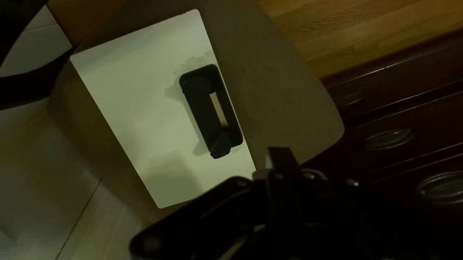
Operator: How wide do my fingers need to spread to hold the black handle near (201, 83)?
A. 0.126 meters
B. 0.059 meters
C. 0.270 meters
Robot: B
